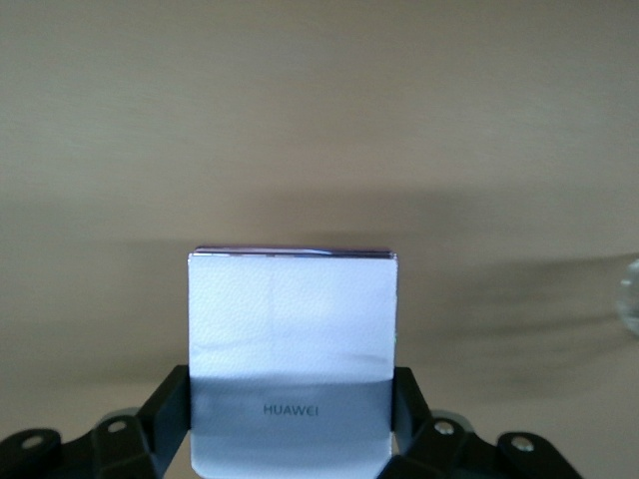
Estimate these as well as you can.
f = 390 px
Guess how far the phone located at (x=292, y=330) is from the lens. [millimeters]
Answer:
136 millimeters.
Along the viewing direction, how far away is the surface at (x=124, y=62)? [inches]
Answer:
8.5 inches.
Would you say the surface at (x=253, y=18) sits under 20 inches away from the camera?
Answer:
Yes.
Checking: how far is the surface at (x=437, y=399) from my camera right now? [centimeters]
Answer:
27.2 centimeters.
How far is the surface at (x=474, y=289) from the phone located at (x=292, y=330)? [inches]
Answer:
6.6 inches.
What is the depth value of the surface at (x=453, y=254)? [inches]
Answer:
10.0 inches.
